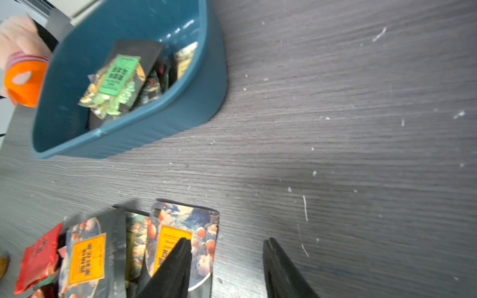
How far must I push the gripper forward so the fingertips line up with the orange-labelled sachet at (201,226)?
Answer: 1.7 inches.
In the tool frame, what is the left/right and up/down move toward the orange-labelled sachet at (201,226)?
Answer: Move the gripper 1.1 inches left and 1.4 inches down.
